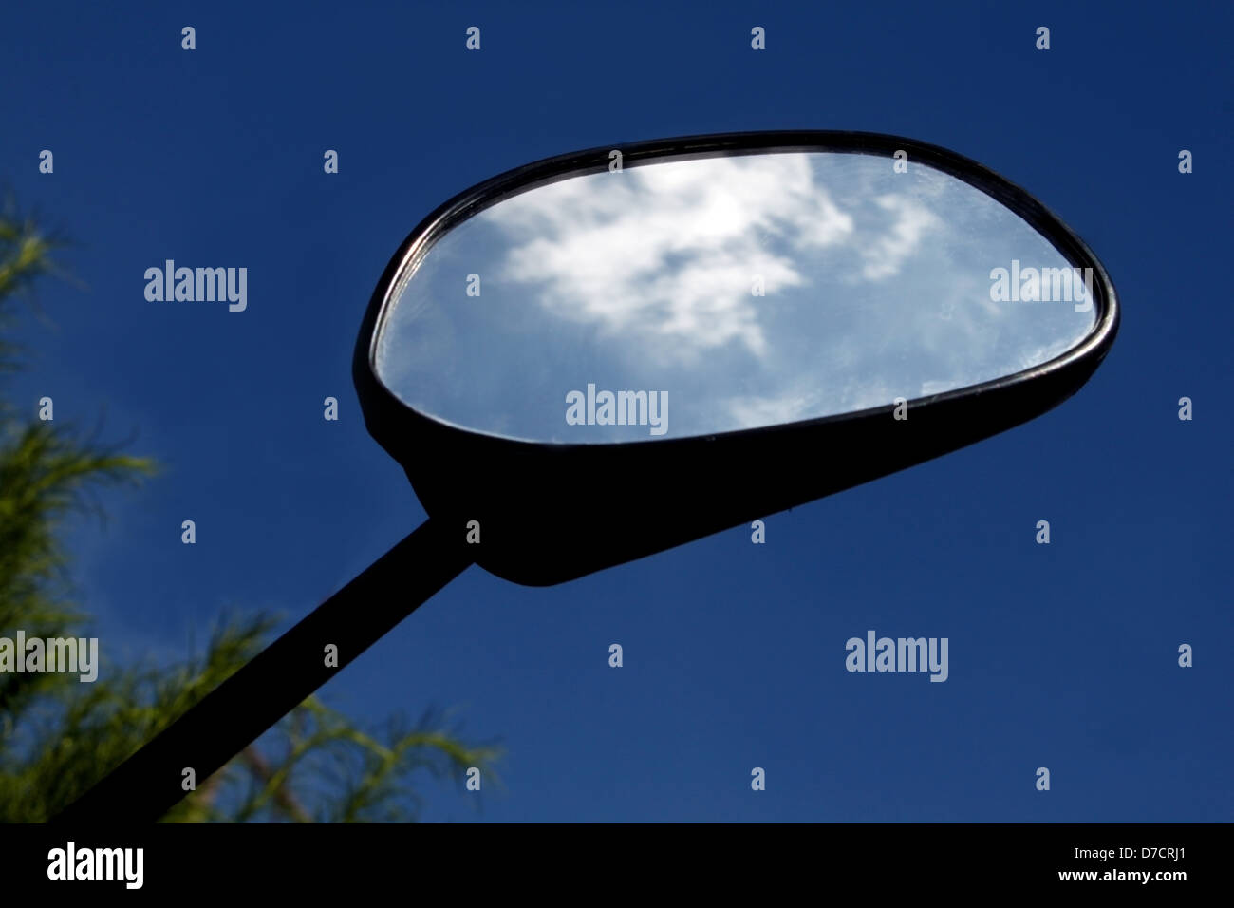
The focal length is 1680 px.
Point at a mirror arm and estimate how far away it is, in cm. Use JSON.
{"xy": [274, 678], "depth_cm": 26.9}
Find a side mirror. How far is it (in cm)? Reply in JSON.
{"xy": [673, 369], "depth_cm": 35.6}
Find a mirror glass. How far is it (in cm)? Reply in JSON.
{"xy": [726, 300], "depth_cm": 40.3}
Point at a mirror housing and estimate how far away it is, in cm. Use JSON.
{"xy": [699, 471], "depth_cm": 26.2}
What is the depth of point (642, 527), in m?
0.27
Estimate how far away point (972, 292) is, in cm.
41.2
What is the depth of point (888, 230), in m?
0.42
